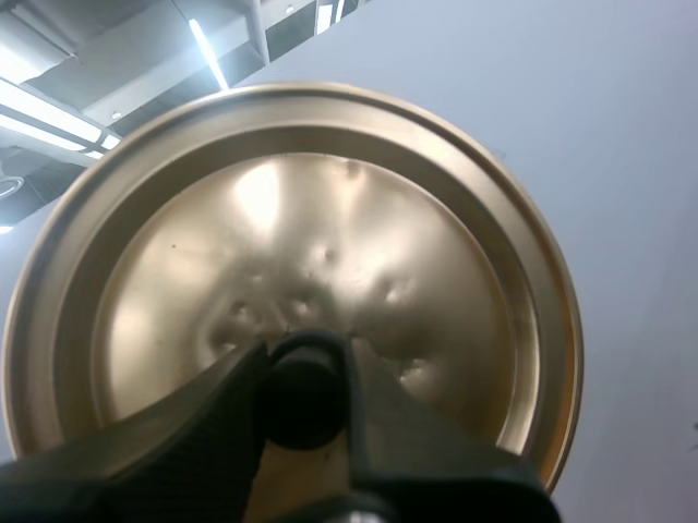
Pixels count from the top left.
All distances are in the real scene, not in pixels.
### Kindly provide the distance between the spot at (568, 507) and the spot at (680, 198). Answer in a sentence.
A straight line from the spot at (568, 507) to the spot at (680, 198) would be 14.8 inches long.

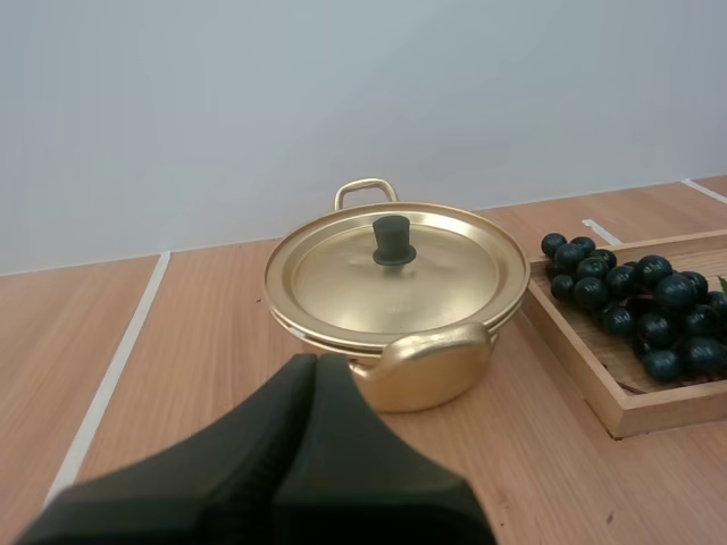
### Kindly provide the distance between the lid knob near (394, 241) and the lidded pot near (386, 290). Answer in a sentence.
A straight line from the lid knob near (394, 241) to the lidded pot near (386, 290) would be 1.3 inches long.

